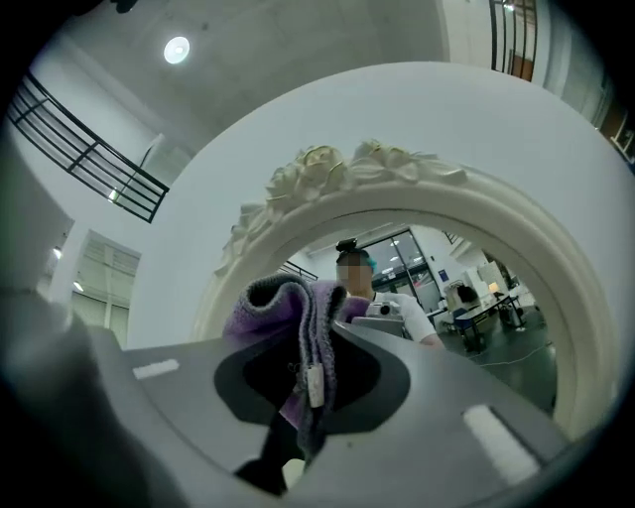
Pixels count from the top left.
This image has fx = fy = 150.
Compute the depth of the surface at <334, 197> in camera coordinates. approx. 153 mm
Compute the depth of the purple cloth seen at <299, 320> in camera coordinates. approx. 97 mm
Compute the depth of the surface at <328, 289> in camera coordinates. approx. 101 mm
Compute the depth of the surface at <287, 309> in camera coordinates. approx. 96 mm
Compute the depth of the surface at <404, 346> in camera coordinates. approx. 65 mm
